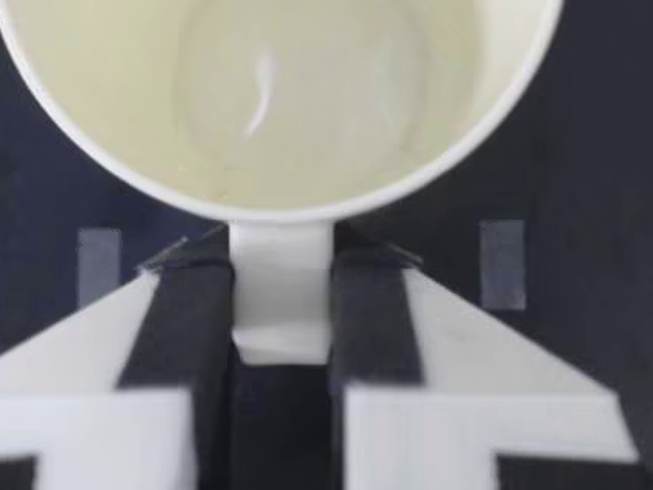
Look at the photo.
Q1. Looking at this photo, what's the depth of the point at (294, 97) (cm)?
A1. 18.9 cm

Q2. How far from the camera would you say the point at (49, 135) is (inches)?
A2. 8.7 in

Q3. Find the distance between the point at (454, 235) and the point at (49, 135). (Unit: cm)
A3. 9.4 cm

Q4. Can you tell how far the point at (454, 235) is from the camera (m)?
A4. 0.218 m

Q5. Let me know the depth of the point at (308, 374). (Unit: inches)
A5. 8.6 in

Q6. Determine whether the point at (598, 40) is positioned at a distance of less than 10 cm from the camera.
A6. no

